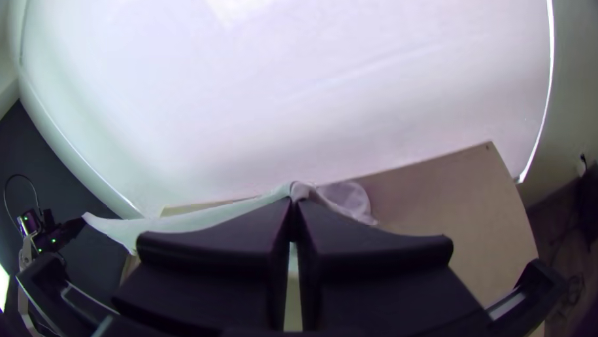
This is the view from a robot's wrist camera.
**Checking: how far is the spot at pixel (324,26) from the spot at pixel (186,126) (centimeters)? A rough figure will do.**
41 cm

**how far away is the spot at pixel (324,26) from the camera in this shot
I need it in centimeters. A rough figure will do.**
31 cm

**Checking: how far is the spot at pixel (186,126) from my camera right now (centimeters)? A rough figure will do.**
51 cm

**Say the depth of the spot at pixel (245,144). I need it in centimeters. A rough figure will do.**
53 cm

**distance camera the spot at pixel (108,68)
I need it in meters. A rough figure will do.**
0.39 m

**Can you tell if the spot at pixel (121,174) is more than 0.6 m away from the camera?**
Yes

